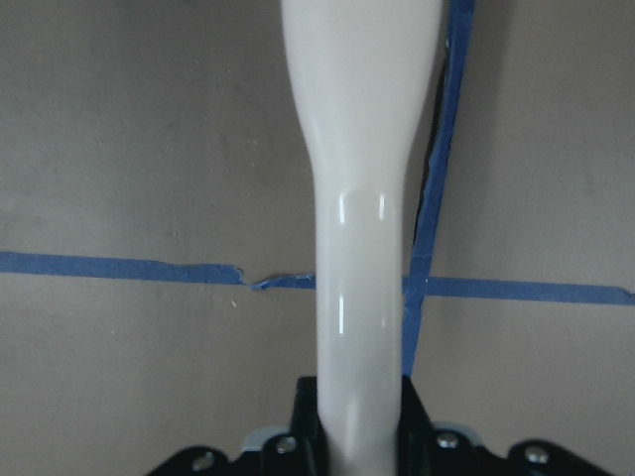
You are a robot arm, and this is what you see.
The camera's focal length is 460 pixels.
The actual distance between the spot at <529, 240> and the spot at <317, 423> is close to 14.1cm.
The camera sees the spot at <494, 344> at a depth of 23.4cm.
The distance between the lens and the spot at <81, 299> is 21.5cm.
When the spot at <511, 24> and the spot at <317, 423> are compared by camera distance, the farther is the spot at <511, 24>.
